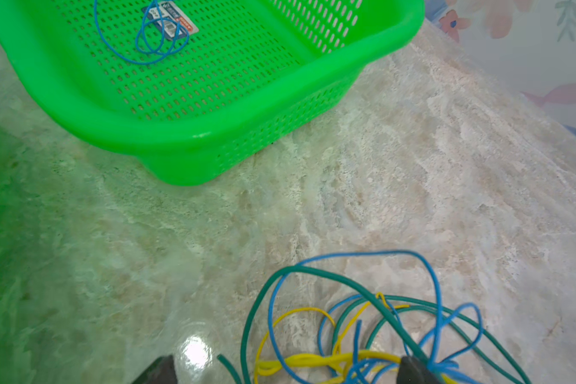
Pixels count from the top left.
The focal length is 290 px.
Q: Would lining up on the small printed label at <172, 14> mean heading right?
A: no
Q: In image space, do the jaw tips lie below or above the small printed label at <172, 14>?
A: below
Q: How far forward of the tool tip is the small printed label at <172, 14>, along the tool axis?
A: 293 mm
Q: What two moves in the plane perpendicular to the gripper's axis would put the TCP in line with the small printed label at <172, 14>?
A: left 121 mm, up 119 mm
